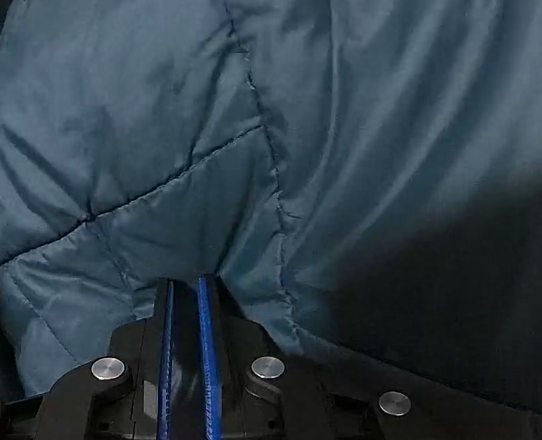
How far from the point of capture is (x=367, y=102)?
89 millimetres

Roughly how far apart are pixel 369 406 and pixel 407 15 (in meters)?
0.08

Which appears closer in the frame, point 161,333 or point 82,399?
point 82,399

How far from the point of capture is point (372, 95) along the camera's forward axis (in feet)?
0.29

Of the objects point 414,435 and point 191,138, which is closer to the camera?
point 414,435

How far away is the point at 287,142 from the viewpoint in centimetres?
9.8

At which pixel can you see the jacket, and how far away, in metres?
(357, 44), 0.089 metres

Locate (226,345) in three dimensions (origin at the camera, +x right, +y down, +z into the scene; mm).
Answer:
(-9, 27, 85)

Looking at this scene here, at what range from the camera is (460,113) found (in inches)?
3.30

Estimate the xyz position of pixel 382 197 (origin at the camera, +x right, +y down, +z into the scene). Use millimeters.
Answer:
(25, -5, 91)

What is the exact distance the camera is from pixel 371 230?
0.304ft

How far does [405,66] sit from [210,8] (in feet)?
0.17

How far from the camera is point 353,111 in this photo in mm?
91

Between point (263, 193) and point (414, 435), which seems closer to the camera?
point (414, 435)

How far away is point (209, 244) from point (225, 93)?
39 mm

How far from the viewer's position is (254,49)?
0.310 ft

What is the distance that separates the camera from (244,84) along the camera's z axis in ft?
0.32

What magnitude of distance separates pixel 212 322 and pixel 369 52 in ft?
0.23
